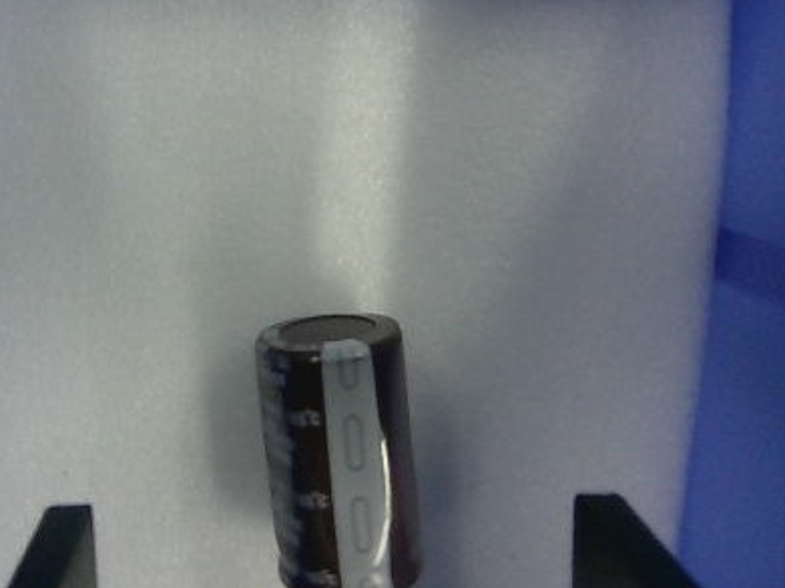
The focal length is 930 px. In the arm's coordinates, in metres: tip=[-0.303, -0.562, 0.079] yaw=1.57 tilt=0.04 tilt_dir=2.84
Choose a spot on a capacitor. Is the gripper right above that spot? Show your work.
Capacitor: pixel (332, 374)
Going straight down, the gripper lands at: (320, 485)
Offset right in the picture ≈ 0.002 m
Offset up in the picture ≈ 0.022 m
Picture right, in the arm's axes = (cos(yaw), sin(yaw)) = (cos(1.57), sin(1.57)) = (0.001, 1.000)
Picture up, in the arm's axes = (-sin(yaw), cos(yaw)) = (-1.000, 0.001)
Move = offset right · picture right + offset up · picture up = 0.002 · (0.001, 1.000) + 0.022 · (-1.000, 0.001) = (-0.022, 0.002) m
Target = tip + move = (-0.303, -0.562) + (-0.022, 0.002) = (-0.325, -0.560) m
Length of the move = √((-0.022)² + 0.002²) = 0.022 m
Lined up (within 0.02 m)? 0.022 ≥ 0.02, so no
